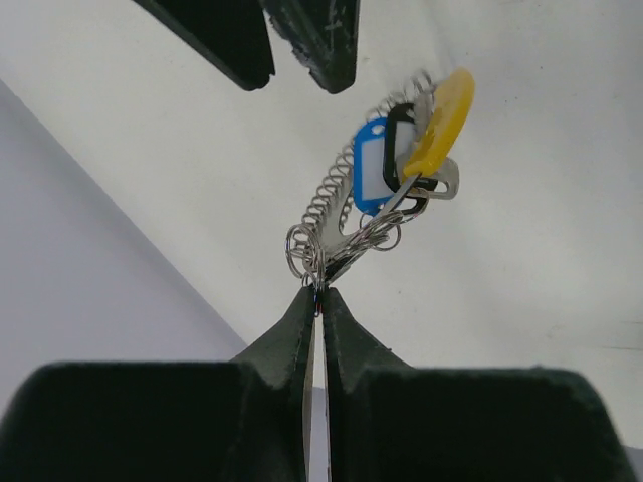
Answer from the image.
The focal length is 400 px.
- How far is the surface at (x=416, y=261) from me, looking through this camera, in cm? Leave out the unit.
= 43
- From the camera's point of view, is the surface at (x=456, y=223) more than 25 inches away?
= No
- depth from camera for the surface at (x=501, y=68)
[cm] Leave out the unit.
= 26
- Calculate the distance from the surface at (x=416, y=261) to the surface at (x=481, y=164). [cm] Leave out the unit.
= 14
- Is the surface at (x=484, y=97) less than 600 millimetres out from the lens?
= Yes
